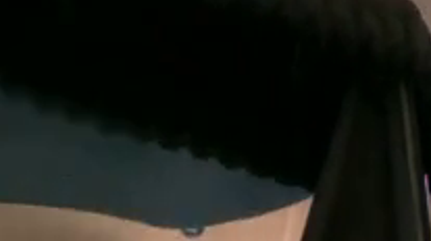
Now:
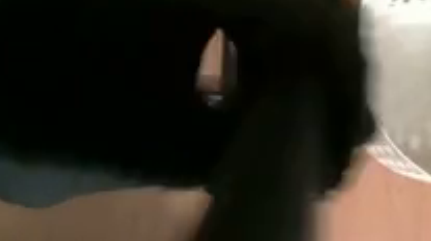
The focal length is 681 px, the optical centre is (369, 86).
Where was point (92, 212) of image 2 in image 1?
out of view
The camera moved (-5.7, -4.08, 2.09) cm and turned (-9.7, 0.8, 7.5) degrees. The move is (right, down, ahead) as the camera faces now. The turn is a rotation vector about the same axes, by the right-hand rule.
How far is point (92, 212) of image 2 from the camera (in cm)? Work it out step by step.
Match in image 1: out of view, so can't triangulate
Depth by eye ≈ 115.1 cm
